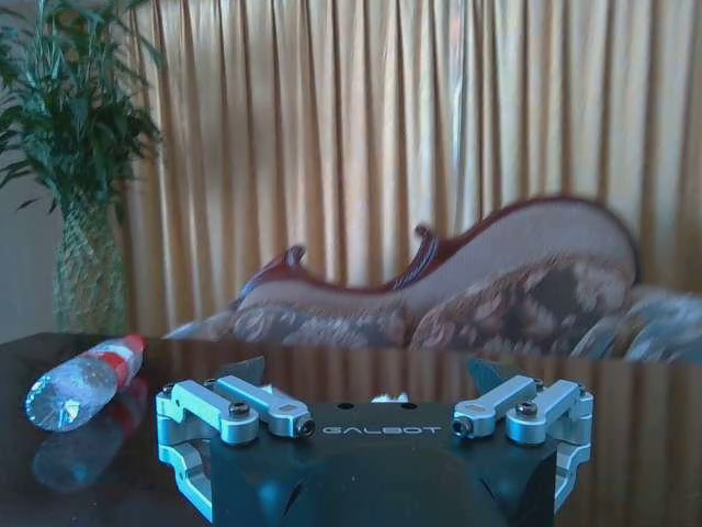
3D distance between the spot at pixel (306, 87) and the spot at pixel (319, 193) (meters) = 0.59
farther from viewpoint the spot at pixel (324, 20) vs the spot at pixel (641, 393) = spot at pixel (324, 20)
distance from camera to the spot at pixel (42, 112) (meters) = 1.83
